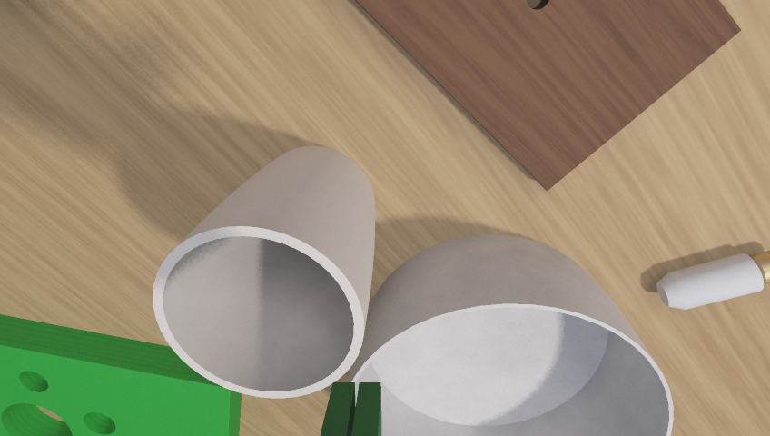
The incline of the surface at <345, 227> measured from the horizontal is 89°.
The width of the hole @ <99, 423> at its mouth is 2 centimetres.
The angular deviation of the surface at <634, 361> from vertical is 3°.
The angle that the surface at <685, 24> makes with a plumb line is 90°.
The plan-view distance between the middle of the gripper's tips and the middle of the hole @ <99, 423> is 24 centimetres.
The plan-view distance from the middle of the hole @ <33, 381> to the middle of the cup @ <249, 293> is 21 centimetres.
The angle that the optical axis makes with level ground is 64°.
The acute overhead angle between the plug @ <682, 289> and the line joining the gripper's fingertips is 21°.
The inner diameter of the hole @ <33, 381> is 2 centimetres.
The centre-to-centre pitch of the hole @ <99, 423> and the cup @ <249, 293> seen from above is 21 centimetres.
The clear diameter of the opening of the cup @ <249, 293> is 6 centimetres.
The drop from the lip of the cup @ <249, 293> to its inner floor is 9 centimetres.
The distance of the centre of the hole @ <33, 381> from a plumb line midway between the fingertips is 24 centimetres.
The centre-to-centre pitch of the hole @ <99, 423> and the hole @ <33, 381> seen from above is 5 centimetres.
